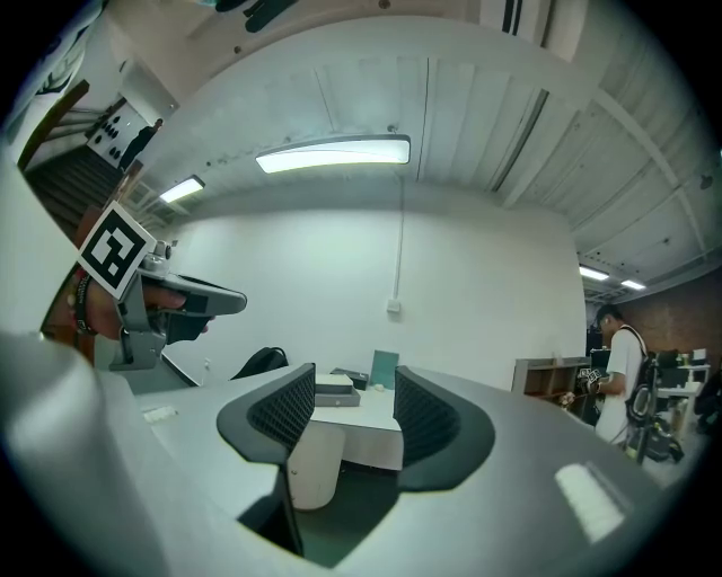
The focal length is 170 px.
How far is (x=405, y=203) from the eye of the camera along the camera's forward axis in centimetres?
142.5

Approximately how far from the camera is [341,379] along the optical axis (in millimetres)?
910

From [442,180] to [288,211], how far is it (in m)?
1.580

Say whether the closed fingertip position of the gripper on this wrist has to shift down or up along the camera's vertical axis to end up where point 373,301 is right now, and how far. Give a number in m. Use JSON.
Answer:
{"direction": "down", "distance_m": 0.075}

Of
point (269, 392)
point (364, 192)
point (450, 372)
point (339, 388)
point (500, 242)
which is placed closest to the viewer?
point (269, 392)

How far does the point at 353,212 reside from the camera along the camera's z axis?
1489mm

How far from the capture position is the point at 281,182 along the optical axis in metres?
1.725

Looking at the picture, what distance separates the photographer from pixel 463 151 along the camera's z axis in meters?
1.047

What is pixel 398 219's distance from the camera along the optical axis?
1391 millimetres

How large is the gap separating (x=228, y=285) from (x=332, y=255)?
3.846ft

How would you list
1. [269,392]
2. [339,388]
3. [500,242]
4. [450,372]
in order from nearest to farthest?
[269,392] < [339,388] < [450,372] < [500,242]

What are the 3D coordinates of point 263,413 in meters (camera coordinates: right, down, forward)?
(-0.043, 0.058, 0.060)

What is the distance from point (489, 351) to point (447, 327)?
37.0 centimetres

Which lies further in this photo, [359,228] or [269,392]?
[359,228]

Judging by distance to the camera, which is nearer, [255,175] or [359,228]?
[359,228]

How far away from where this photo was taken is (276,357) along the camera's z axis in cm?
110.8

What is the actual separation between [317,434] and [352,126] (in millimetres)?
1939

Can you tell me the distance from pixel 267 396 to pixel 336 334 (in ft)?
3.964

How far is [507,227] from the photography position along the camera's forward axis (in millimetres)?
1210

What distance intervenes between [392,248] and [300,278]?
31.27 inches

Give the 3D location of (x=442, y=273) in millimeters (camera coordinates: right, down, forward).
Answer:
(628, -81, 1209)

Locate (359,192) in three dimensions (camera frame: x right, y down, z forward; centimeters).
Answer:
(0.0, -89.6, 154.6)

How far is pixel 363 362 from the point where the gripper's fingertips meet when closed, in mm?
1146

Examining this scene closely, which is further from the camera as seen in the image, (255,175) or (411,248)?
(255,175)

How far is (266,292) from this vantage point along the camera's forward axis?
1420 millimetres

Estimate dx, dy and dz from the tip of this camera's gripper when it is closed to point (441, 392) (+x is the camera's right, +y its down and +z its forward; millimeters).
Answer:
(46, -2, -38)

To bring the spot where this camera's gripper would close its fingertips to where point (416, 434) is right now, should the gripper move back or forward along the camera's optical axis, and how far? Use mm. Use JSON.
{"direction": "back", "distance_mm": 31}
